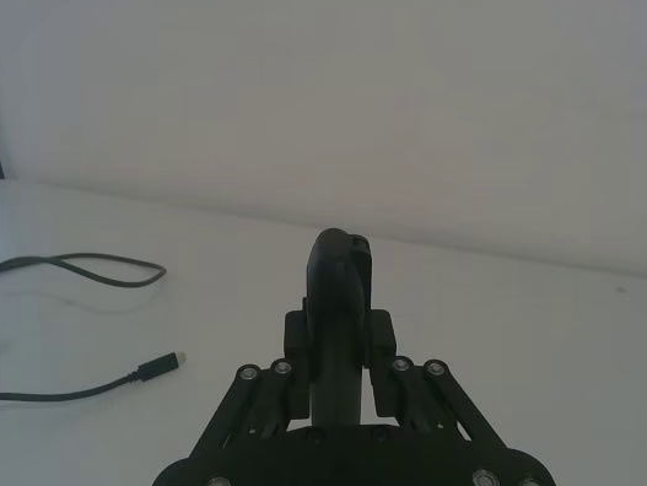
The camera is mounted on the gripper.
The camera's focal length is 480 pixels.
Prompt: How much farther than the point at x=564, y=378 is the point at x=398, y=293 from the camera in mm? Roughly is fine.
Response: Around 118 mm.

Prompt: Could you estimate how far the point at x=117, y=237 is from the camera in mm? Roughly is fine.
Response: Around 603 mm.

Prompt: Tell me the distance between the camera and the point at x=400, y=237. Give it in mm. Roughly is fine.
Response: Around 646 mm.

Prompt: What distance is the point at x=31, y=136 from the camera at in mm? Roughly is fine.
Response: Around 760 mm.

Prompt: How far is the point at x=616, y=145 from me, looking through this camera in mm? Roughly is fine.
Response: Around 522 mm.

